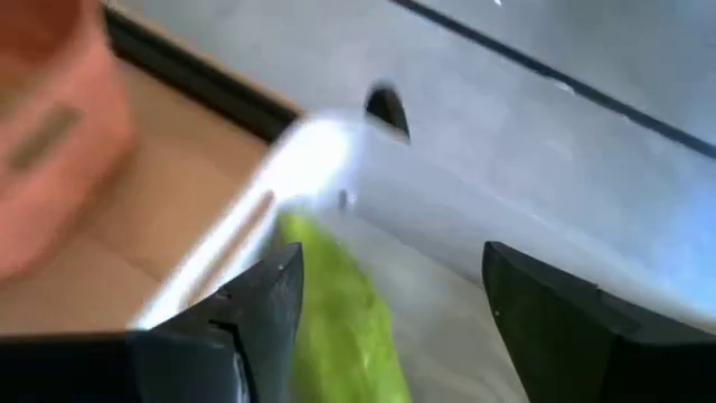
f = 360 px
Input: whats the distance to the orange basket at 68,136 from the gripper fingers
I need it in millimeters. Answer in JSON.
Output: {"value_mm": 151}
